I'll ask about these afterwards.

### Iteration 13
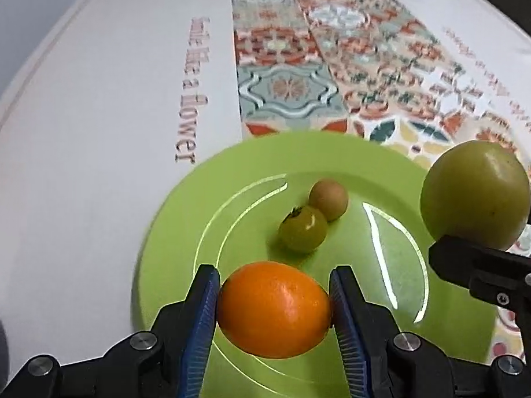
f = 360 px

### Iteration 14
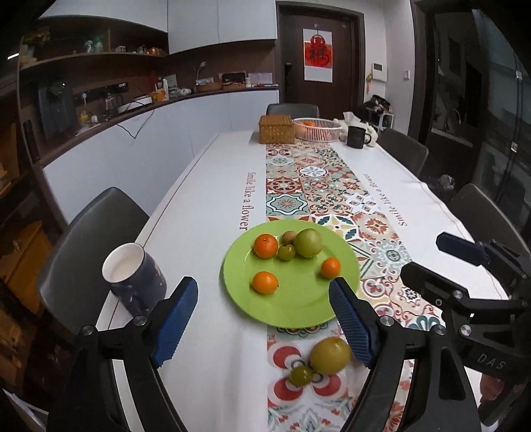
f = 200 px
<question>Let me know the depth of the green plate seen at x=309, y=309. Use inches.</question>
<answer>10.4</answer>
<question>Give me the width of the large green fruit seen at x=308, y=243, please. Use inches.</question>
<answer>1.9</answer>
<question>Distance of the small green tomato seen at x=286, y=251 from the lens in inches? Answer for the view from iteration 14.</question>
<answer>13.1</answer>
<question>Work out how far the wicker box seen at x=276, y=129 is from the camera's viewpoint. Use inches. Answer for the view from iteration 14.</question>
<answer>32.5</answer>
